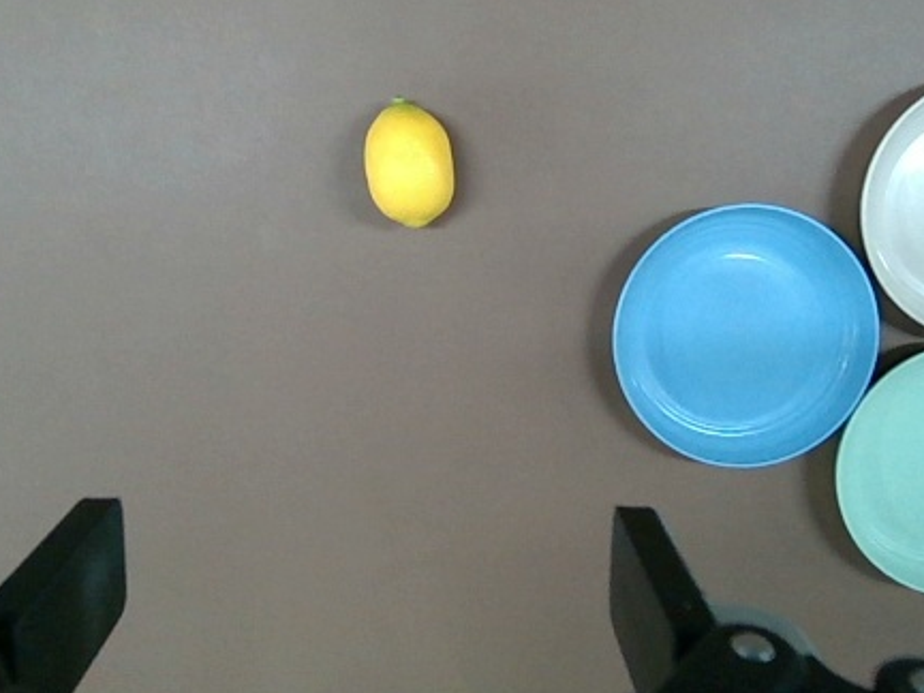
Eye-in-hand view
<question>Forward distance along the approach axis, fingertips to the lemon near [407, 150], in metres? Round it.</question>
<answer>About 0.41m</answer>
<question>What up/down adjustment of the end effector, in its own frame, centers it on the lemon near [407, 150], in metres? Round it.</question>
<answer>0.08m up</answer>
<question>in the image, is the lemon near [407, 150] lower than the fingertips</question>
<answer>No</answer>
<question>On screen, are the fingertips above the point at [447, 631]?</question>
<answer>Yes</answer>
